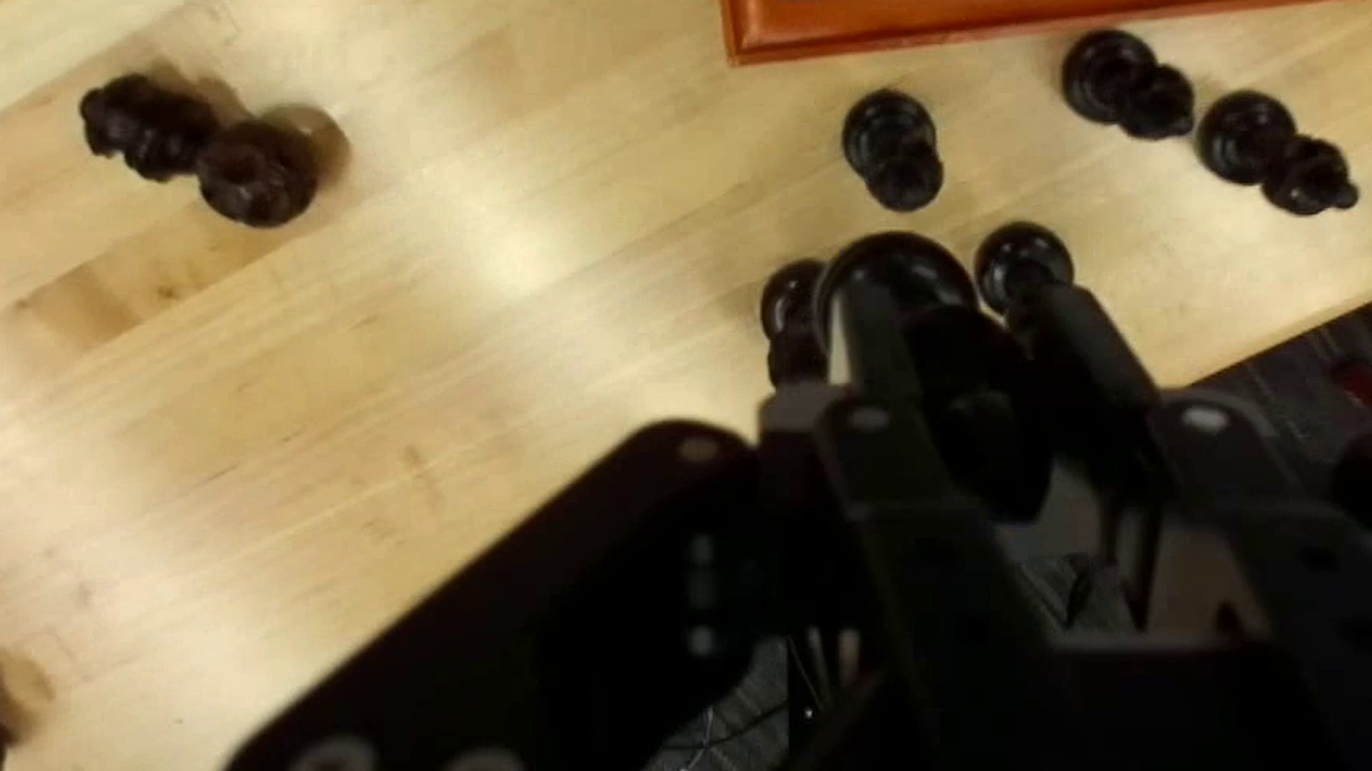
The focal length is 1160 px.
Q1. Move the dark pawn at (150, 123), not the camera: which way, horizontally, gets it centred in the image?
A1. Right.

Q2. Is the dark pawn too wide to fit between gripper fingers opened all the way to 2 inches?
A2. No.

